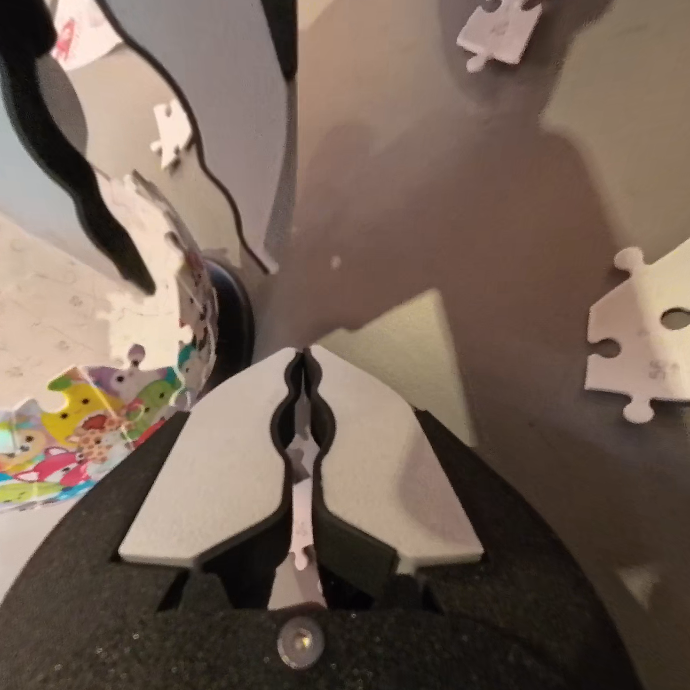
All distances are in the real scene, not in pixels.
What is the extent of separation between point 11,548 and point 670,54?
40.0 cm

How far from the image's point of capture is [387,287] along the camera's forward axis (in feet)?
0.468

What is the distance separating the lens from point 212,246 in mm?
186

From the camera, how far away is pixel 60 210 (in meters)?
0.090

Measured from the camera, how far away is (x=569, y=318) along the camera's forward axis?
4.59 inches

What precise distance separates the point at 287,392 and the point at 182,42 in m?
0.076

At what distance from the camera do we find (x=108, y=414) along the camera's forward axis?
0.092 meters

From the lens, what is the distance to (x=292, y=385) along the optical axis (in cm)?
11.0

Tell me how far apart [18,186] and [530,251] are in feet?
0.451

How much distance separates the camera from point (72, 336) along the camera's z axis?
0.544 ft

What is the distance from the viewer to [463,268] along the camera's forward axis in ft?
0.433

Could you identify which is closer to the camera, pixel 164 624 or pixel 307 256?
pixel 164 624

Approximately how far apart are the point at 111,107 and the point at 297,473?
0.263 metres

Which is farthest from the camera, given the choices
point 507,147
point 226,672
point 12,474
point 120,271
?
point 507,147

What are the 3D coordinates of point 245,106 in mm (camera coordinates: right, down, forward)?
(-22, -51, 85)

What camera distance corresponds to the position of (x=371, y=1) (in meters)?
0.166

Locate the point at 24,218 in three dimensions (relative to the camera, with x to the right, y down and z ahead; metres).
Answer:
(-0.080, -0.031, 0.090)

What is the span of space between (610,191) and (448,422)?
0.079 m

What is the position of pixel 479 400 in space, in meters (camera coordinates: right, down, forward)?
(0.042, 0.018, 0.123)

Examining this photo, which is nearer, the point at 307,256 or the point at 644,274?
the point at 644,274

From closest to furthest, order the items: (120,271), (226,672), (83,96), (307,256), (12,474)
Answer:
(226,672)
(12,474)
(120,271)
(307,256)
(83,96)

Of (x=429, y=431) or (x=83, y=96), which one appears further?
(x=83, y=96)

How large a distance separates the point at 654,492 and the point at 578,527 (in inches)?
0.78
